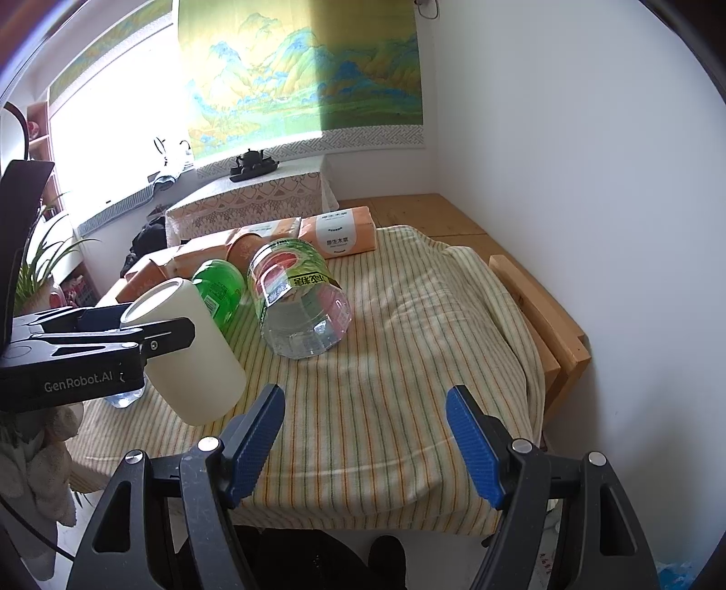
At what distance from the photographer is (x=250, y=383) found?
0.788 ft

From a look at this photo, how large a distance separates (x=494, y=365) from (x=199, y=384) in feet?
0.79

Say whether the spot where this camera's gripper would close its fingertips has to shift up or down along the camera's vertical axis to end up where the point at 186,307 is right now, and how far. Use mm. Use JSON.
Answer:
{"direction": "up", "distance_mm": 42}

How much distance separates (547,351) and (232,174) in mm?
1418

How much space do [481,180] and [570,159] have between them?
0.59 m

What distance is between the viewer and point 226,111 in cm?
121.4

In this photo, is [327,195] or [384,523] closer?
[384,523]

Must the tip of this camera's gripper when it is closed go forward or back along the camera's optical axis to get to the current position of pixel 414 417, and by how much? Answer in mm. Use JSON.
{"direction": "forward", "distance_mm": 67}

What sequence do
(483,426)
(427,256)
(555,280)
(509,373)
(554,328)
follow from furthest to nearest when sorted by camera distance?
(555,280) → (427,256) → (554,328) → (509,373) → (483,426)

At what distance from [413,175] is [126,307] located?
5.918 feet

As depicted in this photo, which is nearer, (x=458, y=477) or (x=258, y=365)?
(x=458, y=477)

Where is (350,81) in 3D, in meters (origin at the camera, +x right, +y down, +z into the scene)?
(-0.083, -1.365, 1.214)

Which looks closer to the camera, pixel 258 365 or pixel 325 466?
pixel 325 466

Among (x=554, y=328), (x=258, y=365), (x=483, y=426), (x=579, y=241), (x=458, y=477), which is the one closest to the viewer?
(x=483, y=426)

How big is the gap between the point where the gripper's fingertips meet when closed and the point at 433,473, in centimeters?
8.5

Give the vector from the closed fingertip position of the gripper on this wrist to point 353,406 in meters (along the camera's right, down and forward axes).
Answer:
(-0.010, 0.037, 0.087)

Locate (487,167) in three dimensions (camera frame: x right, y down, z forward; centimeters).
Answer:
(54.8, -65.9, 103.8)

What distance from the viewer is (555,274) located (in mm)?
764

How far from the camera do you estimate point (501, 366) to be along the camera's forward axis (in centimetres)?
22.9

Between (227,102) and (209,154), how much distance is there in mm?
364

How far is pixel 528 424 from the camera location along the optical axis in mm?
187

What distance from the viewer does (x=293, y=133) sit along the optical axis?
1.39 meters

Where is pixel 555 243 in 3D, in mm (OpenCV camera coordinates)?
(617, -229, 730)

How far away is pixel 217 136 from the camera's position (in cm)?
131.0

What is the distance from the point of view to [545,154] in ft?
2.12

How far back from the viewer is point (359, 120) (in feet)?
4.54

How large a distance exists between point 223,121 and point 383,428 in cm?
187.1
